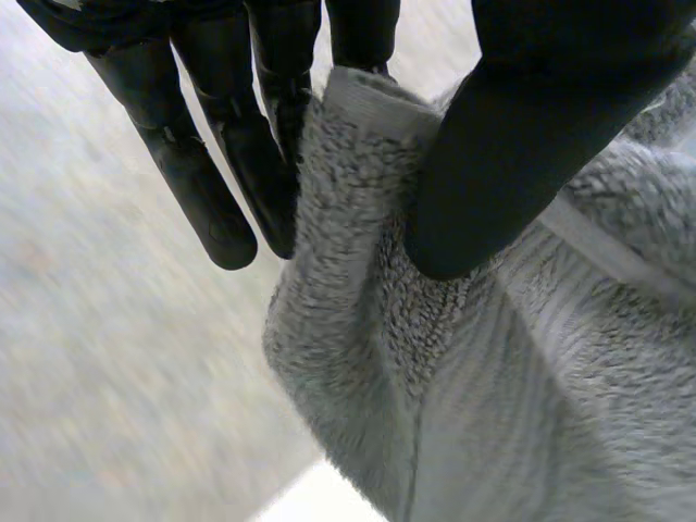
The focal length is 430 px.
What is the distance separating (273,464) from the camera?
54.1 centimetres

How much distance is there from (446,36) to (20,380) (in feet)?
2.565

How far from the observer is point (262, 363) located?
1.810 ft

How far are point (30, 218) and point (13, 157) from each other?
0.232ft

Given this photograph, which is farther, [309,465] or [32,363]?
[309,465]

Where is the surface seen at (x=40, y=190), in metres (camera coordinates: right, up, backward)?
(-0.350, 0.084, -0.480)

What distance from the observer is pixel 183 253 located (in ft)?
1.742

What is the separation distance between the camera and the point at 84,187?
49.7cm

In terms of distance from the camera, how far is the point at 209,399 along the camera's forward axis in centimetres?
52.3

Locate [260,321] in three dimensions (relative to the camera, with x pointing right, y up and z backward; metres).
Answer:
(-0.115, -0.074, -0.557)

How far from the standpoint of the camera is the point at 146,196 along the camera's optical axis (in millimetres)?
522

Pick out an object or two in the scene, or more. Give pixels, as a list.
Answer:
- thick towel [479, 382]

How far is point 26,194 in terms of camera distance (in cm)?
47.4

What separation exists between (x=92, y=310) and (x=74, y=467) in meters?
0.171

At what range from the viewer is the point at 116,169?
512 millimetres

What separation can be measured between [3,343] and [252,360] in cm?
26.6
